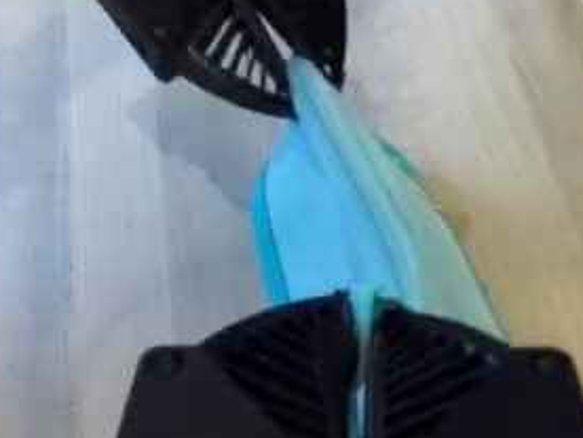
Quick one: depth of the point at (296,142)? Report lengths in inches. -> 12.2
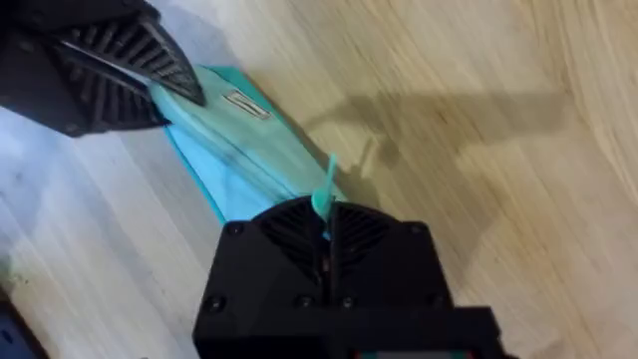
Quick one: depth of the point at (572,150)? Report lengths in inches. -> 10.5
